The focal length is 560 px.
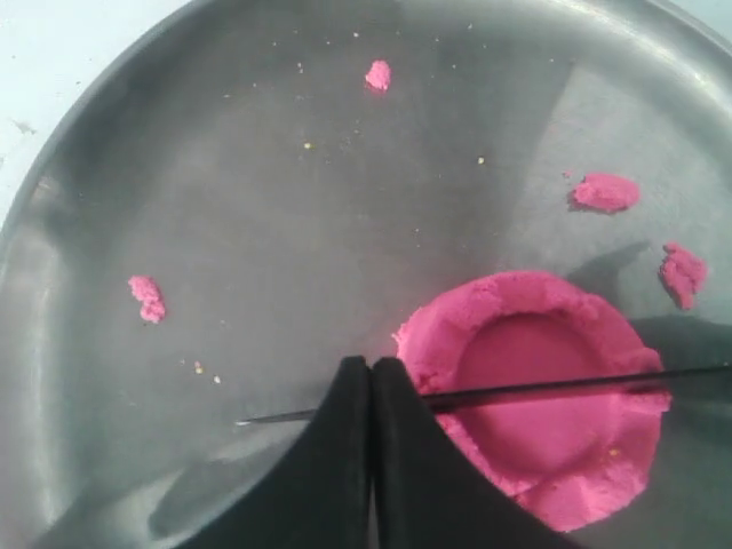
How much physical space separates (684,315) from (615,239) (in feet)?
0.10

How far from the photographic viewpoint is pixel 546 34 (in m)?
0.20

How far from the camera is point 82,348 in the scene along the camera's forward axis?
159 mm

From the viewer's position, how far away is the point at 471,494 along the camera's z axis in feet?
0.23

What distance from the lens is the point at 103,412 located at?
0.16 m

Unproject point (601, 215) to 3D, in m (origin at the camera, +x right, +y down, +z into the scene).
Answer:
(0.078, -0.011, 0.188)

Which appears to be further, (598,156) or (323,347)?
(598,156)

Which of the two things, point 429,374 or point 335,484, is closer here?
point 335,484

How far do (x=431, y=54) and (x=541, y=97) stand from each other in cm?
4.1

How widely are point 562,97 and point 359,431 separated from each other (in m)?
0.15

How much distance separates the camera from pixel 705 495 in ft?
0.54

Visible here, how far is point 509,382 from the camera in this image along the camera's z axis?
0.14 metres

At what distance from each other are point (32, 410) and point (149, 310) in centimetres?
3.8

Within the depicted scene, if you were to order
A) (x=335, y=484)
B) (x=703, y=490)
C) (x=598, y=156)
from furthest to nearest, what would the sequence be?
(x=598, y=156) > (x=703, y=490) > (x=335, y=484)

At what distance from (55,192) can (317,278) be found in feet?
0.26

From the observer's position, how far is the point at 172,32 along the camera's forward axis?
179 mm

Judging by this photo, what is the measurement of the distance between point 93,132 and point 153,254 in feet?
0.13

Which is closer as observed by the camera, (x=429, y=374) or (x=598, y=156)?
(x=429, y=374)

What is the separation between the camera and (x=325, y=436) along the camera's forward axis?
8.5cm

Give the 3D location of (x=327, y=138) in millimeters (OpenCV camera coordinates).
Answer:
(-12, -36, 186)

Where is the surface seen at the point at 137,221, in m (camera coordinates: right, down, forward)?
(-0.069, -0.008, 0.172)

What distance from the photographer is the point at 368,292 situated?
0.574 feet

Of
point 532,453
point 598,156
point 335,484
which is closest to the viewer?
point 335,484
